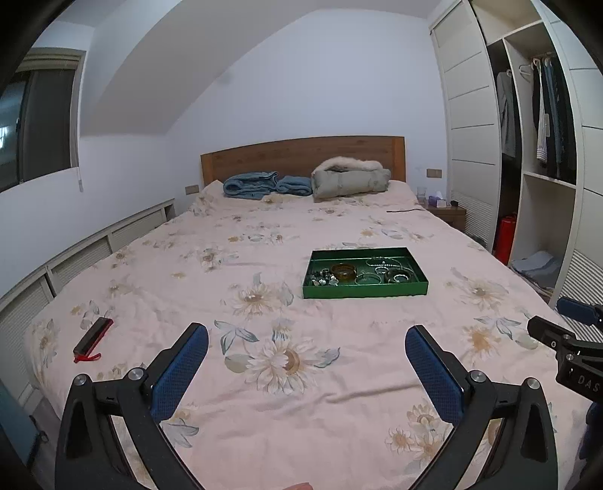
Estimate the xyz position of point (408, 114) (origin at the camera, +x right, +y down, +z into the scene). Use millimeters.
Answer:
(907, -1267, 1650)

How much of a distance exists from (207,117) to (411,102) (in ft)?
6.281

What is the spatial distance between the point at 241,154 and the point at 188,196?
75.6cm

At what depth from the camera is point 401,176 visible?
183.4cm

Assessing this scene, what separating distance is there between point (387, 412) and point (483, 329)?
10.55 inches

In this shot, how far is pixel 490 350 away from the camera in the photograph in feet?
0.979

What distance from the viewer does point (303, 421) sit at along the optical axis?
0.855 ft

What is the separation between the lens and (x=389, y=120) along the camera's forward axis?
1.694 metres

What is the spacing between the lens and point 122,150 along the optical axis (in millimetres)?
1340

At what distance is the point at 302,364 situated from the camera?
35.5cm

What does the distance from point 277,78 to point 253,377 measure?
2223mm

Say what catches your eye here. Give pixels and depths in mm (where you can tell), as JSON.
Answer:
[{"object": "green tray", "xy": [365, 291], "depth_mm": 514}, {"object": "nightstand", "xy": [447, 215], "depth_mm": 1608}, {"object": "amber bangle", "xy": [343, 272]}, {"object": "grey coat", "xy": [351, 177], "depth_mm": 1481}, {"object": "open wardrobe", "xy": [535, 151]}, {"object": "bead necklace", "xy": [384, 261]}]

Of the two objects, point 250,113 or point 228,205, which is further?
point 250,113

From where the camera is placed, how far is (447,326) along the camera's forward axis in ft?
1.264

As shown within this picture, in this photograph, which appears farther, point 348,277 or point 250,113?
point 250,113

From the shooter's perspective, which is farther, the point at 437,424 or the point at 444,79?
the point at 444,79

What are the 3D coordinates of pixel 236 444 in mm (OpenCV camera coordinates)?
(-93, 249, 222)

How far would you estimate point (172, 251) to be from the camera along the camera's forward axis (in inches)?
36.14
